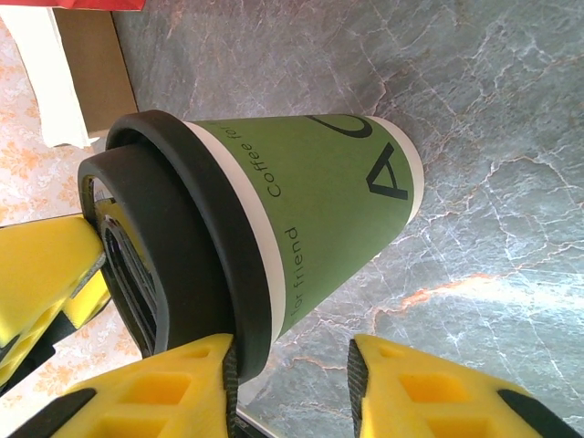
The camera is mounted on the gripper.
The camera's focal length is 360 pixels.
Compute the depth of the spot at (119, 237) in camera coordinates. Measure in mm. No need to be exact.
105 millimeters
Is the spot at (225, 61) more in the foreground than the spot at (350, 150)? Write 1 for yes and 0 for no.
0
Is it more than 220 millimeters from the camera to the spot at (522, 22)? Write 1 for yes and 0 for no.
0
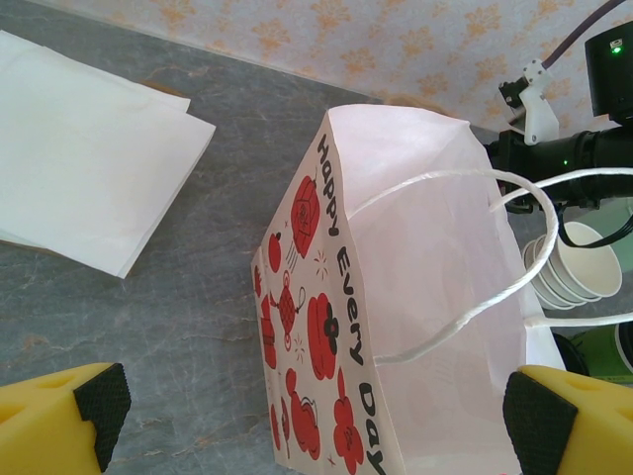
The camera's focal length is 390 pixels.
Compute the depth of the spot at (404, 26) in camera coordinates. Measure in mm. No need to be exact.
572 millimeters
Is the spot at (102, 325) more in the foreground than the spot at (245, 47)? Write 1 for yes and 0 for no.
1
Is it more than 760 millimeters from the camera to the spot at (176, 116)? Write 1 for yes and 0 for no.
0
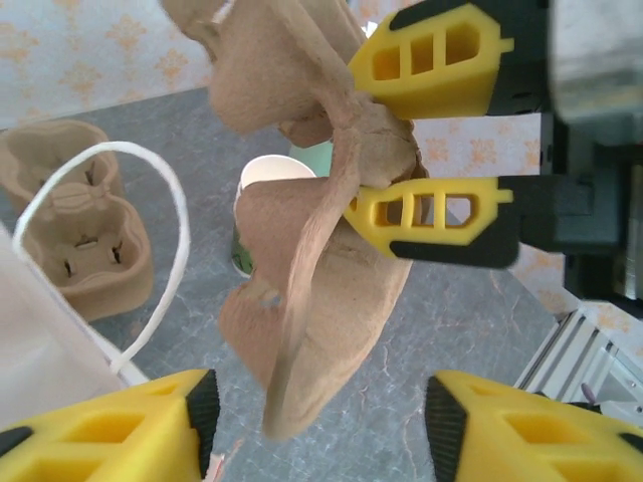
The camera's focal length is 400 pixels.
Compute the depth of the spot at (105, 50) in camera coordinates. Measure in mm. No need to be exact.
567 millimeters
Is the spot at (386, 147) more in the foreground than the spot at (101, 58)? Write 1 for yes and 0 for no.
1
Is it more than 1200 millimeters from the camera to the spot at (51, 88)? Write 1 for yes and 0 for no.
0
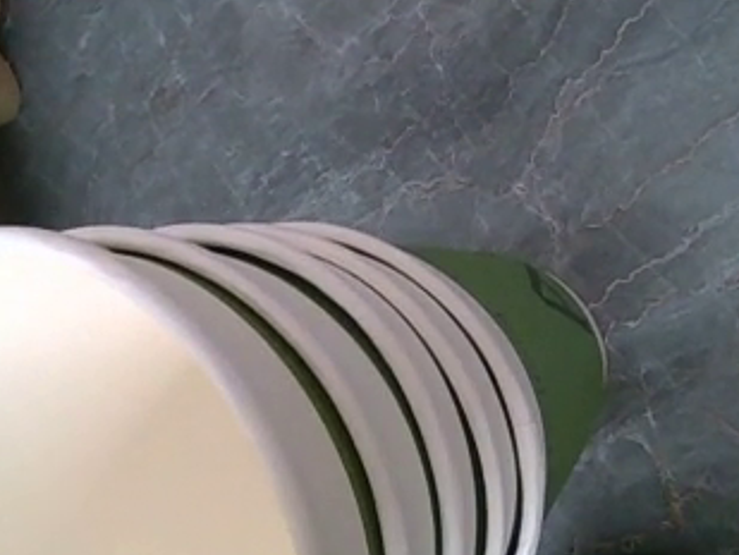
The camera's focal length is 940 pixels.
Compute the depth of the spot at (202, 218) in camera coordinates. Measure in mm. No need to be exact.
313 millimeters
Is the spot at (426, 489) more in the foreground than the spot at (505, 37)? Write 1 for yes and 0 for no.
1
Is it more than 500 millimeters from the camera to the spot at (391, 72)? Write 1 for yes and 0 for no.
0
